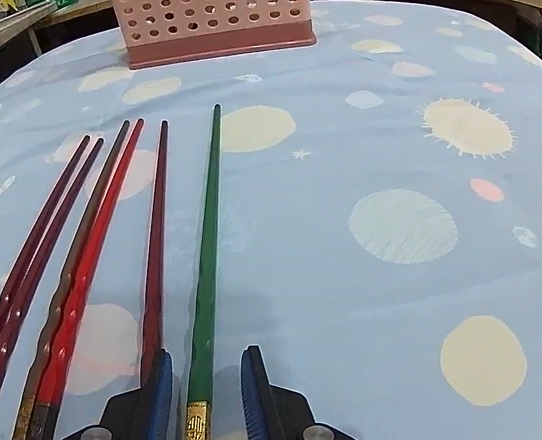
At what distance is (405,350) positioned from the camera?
0.127m

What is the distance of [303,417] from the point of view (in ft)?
0.272

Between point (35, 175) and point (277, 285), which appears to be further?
point (35, 175)

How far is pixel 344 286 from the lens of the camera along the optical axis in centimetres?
14.9

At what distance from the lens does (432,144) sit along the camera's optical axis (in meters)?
0.214

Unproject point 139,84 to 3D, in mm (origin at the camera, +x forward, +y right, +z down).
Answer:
(320, -111, -121)

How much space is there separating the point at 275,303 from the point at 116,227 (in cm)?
9.1

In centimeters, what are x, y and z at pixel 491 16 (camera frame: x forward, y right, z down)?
(67.5, 49.0, -44.5)

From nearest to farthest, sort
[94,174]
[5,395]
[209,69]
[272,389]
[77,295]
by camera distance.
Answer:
[272,389], [5,395], [77,295], [94,174], [209,69]

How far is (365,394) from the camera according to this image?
117mm

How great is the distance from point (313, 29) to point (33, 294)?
1.207 ft

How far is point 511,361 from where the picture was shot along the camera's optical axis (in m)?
0.118

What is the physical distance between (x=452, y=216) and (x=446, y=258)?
2.7 cm

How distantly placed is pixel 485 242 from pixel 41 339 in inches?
7.66

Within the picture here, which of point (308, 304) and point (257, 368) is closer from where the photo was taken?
point (257, 368)

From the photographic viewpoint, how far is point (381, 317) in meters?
0.138

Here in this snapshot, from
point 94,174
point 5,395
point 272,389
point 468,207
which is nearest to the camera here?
point 272,389

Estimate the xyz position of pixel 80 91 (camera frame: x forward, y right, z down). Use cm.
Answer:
(33.4, -17.6, -12.8)

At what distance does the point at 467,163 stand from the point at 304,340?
139 millimetres

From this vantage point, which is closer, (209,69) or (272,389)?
(272,389)

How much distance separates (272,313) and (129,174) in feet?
0.410

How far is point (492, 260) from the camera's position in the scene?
5.97 inches

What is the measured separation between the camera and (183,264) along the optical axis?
16.4 cm
